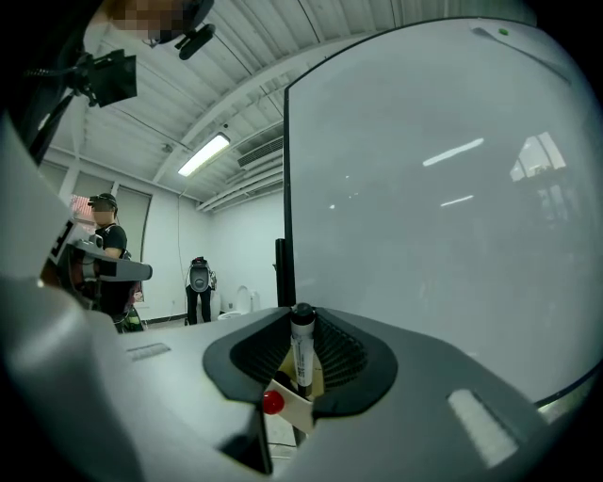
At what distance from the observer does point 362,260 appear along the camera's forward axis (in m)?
0.18

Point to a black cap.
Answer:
(302,313)

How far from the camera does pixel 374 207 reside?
17.8cm

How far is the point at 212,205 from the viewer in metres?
2.90

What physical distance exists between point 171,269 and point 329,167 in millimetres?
3605

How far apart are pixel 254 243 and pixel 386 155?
265.3cm

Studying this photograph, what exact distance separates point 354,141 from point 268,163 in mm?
2193

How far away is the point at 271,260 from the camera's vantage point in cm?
242.9

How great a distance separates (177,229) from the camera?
2.56 meters

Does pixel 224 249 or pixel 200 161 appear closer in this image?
pixel 200 161

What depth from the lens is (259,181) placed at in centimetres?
229.4

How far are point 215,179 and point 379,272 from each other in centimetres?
319.4

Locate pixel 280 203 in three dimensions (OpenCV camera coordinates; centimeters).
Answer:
(-40.7, -63.4, 249.0)

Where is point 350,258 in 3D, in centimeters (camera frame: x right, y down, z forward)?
(6.7, 2.7, 19.5)

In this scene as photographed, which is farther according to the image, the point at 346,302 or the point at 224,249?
the point at 224,249

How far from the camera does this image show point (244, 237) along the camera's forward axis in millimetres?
2724

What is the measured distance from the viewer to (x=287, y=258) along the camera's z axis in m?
0.27

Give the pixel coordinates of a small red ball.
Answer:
(271,404)

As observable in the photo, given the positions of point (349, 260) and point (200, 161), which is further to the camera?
point (200, 161)
